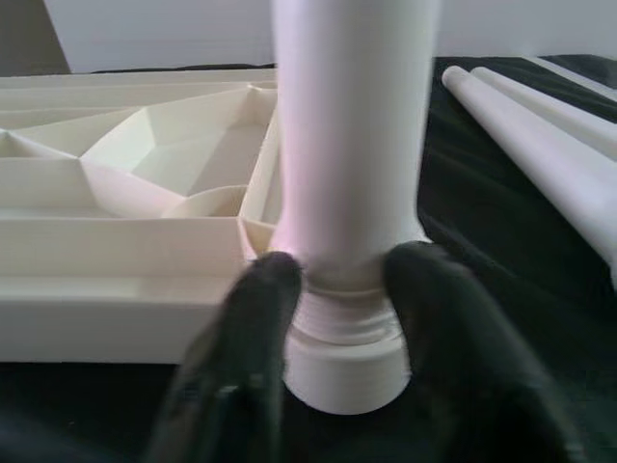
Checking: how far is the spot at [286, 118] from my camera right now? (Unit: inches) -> 3 inches
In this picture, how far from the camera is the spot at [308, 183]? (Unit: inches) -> 4 inches
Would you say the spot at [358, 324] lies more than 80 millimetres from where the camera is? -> yes
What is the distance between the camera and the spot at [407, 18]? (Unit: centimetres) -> 7 centimetres
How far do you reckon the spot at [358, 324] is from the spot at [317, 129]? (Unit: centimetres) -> 5 centimetres
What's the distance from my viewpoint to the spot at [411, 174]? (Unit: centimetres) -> 11 centimetres
